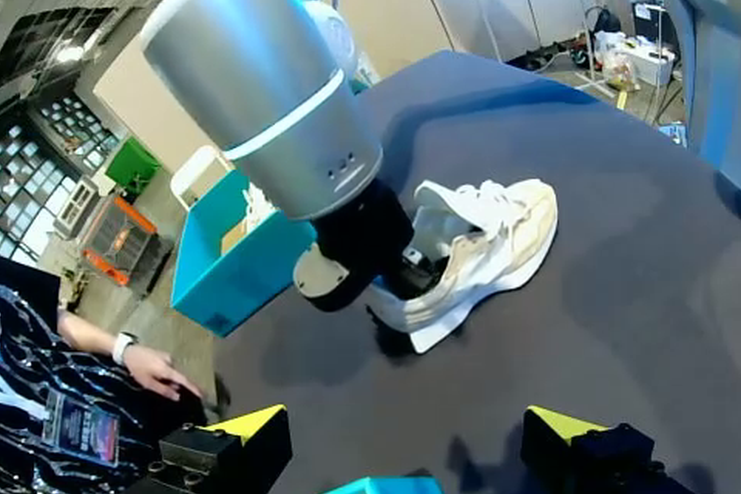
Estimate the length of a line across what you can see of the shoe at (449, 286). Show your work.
Actual size ≈ 22.7 cm
Edge pixels: (418, 352), (499, 185)
Size in pixels = √((499 - 418)² + (352 - 185)²) = 186 px
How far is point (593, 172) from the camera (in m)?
0.44
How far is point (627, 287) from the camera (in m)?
0.34
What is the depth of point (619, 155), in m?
0.43
